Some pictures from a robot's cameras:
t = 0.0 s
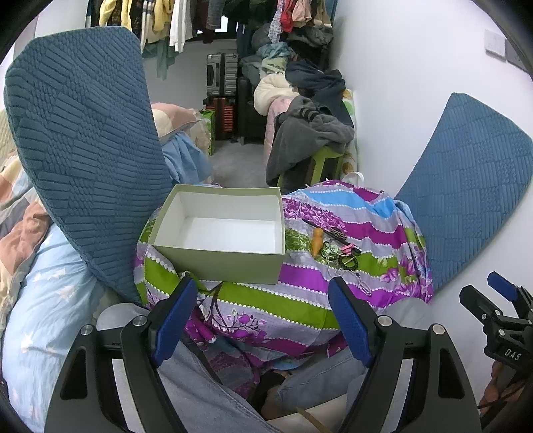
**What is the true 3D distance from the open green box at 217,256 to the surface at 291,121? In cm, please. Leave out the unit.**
83.6

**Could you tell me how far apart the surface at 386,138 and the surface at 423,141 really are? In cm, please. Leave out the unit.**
25.4

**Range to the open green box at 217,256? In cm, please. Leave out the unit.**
32.9

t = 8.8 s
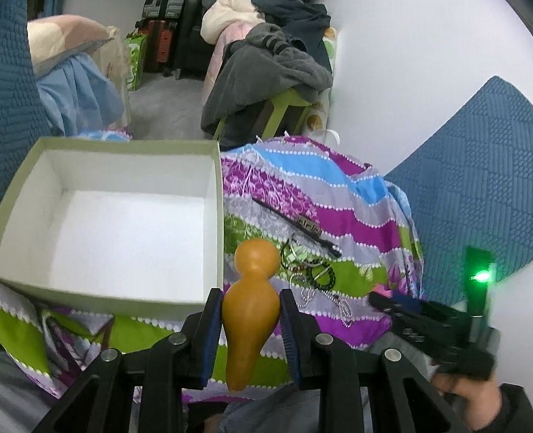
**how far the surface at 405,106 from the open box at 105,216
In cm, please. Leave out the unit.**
73.9

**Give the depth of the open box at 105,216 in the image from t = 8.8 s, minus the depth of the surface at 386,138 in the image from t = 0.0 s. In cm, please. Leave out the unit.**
-45.6

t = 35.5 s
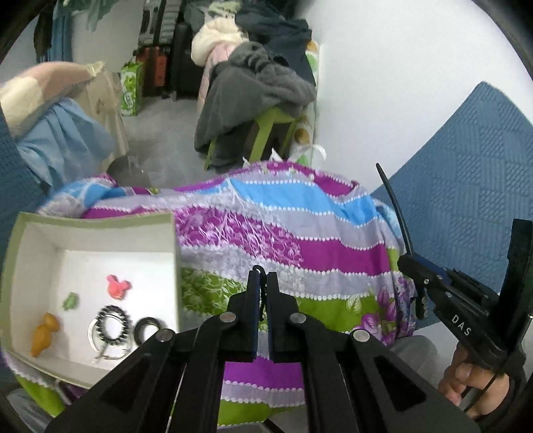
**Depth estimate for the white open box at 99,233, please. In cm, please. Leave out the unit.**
18.3

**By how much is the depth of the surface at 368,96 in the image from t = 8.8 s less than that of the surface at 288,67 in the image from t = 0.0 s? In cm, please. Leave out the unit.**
35.0

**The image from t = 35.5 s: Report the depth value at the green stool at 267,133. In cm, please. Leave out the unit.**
65.7

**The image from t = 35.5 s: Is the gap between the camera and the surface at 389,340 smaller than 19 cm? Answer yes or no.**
no

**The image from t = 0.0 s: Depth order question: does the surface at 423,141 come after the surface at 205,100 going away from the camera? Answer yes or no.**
no

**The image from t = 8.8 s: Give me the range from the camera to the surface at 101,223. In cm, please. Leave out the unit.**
25.2

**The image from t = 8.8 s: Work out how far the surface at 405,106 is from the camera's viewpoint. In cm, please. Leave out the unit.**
52.0

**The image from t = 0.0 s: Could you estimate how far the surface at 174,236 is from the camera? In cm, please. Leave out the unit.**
44.1

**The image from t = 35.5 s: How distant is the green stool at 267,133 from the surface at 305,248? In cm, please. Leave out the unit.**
46.9

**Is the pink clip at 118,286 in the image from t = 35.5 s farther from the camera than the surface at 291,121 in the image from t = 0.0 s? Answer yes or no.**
no

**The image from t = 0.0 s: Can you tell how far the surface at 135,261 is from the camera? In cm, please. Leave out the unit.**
33.1

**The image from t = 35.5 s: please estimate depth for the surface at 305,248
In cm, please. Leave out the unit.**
35.5

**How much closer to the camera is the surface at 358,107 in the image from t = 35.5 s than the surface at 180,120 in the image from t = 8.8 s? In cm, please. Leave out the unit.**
52.0

